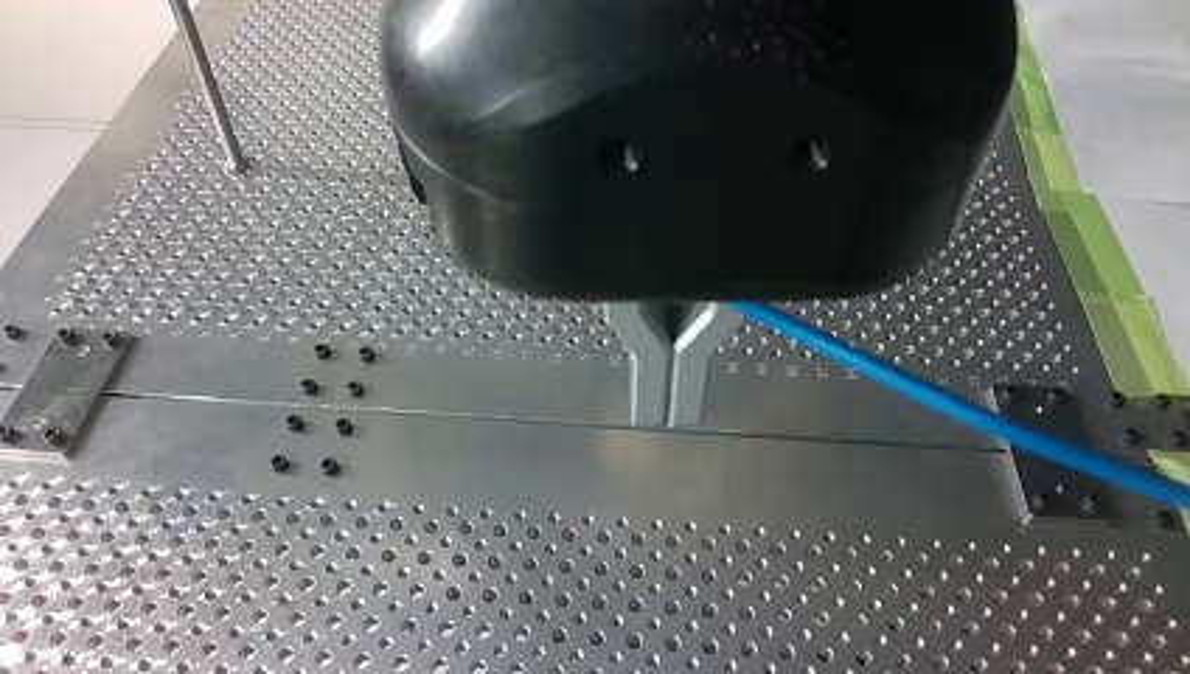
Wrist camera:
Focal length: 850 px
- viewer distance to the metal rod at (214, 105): 26 inches
